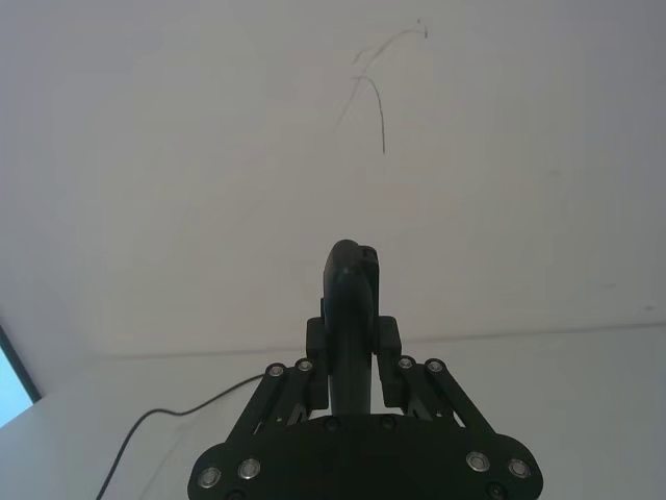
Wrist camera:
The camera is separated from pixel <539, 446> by 0.436m.
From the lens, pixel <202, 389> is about 0.697m away.
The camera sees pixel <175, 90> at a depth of 0.631m.
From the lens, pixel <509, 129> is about 0.537m away.
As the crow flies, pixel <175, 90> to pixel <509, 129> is 0.495m.
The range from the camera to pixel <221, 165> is 0.663m.
